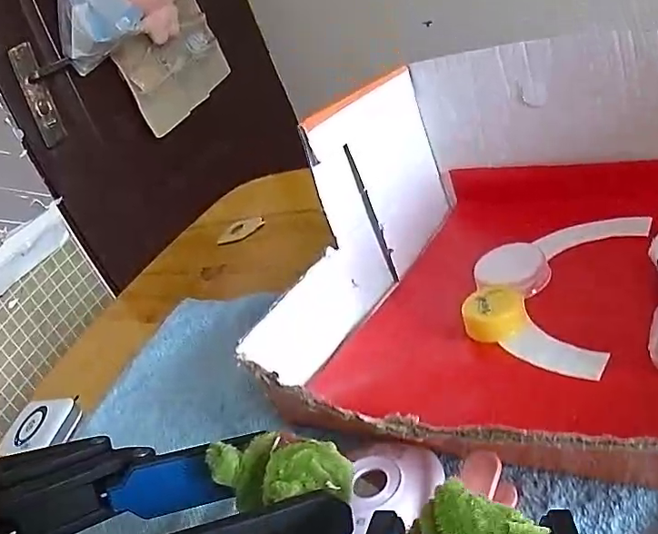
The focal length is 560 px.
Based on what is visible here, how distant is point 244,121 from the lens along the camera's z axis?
5.505 feet

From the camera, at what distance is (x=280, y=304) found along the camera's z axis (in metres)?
0.268

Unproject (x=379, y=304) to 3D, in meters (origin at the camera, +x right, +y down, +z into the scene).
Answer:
(0.029, 0.021, 0.318)

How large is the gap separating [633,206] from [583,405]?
158 millimetres

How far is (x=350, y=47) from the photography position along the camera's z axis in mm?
1565

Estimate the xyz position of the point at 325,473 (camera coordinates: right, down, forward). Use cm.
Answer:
(-0.2, 5.3, 14.1)

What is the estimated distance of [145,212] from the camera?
1.403m

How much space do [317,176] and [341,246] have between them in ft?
0.134

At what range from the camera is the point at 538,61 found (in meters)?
0.298

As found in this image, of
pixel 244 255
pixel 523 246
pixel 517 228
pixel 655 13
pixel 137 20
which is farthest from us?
pixel 137 20

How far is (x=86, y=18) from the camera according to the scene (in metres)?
1.123

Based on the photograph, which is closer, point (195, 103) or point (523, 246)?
point (523, 246)

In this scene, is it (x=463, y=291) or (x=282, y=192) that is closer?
(x=463, y=291)

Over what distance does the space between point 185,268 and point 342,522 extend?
44.1 centimetres

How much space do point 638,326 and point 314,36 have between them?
1.583 m

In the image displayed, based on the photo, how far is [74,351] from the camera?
520 mm

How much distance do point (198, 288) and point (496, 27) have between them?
1.126 m

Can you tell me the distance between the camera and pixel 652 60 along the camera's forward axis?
0.255 meters

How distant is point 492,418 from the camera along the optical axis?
208 millimetres

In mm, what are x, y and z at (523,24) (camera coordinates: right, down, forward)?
(427, -615, 1232)

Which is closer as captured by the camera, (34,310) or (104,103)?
(34,310)

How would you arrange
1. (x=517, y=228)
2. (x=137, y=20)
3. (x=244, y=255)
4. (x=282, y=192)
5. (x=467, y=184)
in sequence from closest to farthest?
(x=517, y=228)
(x=467, y=184)
(x=244, y=255)
(x=282, y=192)
(x=137, y=20)

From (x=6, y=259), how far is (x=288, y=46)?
1.055 m
